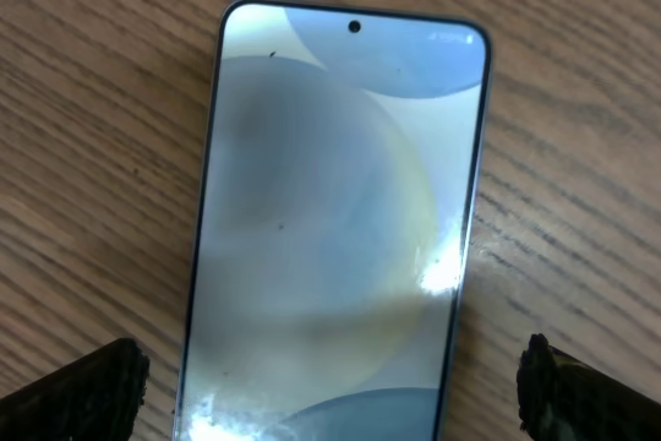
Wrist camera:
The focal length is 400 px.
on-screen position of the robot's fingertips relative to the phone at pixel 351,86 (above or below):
below
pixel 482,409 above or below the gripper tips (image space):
below
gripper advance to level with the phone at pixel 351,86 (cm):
4.2
